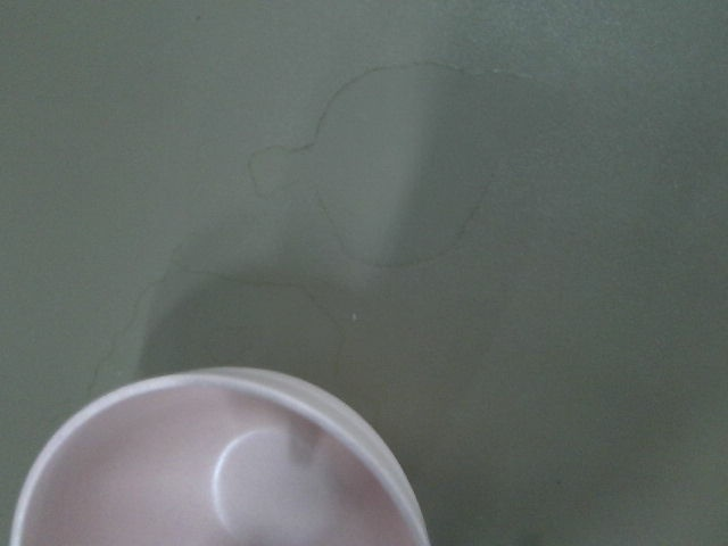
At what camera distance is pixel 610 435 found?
17.3 centimetres

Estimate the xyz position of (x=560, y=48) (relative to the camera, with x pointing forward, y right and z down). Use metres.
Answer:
(0.164, 0.061, -0.070)

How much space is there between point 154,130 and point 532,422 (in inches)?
6.57

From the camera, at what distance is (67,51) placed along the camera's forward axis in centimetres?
18.9

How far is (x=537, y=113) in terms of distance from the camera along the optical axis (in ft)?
0.548

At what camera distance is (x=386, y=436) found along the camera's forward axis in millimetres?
185

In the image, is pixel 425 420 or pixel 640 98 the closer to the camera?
pixel 640 98

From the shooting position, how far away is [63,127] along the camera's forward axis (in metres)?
0.193

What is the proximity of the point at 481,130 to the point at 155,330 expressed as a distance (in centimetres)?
13.7

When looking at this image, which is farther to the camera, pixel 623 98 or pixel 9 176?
pixel 9 176

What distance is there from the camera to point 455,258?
0.176m

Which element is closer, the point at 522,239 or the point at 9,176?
the point at 522,239

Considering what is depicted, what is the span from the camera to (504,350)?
17.6 cm

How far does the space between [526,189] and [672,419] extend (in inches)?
3.49

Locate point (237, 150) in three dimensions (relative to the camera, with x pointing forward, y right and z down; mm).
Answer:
(184, -44, -42)

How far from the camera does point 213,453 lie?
0.185 m

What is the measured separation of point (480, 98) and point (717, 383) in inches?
4.67

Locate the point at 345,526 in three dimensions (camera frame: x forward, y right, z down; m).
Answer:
(0.183, -0.007, 0.089)

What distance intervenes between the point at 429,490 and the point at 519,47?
0.152 metres

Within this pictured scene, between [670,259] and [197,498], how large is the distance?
0.179m

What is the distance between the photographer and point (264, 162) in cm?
18.3
